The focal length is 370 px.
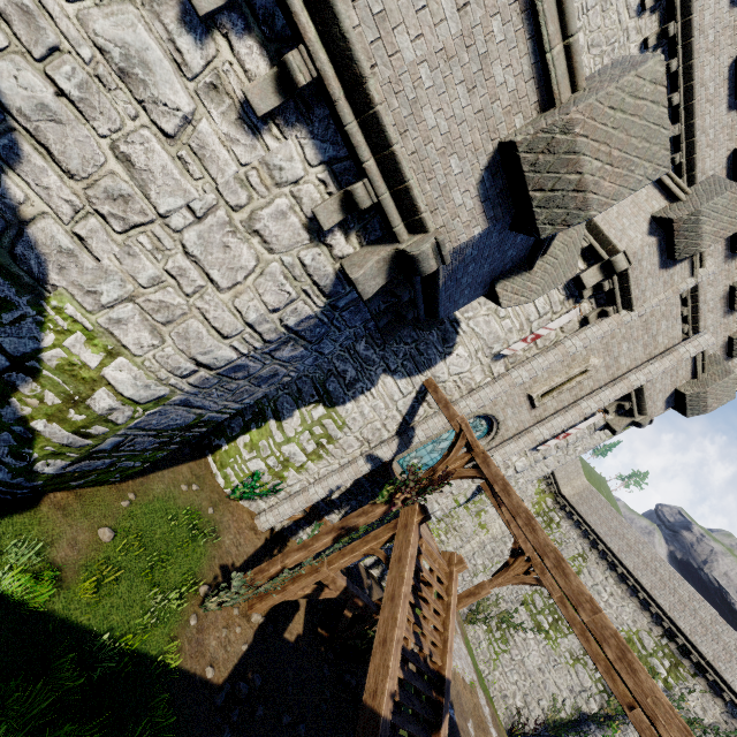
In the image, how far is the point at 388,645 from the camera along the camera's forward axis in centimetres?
797

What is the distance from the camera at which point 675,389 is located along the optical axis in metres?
14.0

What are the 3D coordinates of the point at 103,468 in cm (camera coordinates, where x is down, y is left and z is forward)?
(202, 538, 746)

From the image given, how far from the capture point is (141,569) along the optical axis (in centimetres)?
810

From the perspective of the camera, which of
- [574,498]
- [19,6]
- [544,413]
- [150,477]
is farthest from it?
[574,498]

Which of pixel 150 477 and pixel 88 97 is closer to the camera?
pixel 88 97

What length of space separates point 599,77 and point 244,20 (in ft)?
14.5

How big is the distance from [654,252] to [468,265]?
8330mm

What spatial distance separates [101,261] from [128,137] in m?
1.60

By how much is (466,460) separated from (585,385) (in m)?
7.38

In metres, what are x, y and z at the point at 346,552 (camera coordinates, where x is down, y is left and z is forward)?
(5.13, 0.63, 10.29)

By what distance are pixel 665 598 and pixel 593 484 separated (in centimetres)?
5143

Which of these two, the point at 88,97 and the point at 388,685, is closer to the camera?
the point at 88,97

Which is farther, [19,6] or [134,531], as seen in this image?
[134,531]

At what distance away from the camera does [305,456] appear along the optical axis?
12.4 metres

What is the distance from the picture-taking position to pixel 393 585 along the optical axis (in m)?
8.90

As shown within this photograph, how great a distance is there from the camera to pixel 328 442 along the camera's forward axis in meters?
12.3

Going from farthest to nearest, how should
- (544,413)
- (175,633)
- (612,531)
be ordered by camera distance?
(612,531) > (544,413) > (175,633)

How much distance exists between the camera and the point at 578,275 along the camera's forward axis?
1106 centimetres

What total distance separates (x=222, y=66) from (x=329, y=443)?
33.1ft

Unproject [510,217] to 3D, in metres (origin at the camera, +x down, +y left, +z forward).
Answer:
(-2.27, -2.13, 5.52)

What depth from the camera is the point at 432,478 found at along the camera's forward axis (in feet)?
29.5

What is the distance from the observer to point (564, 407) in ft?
45.3
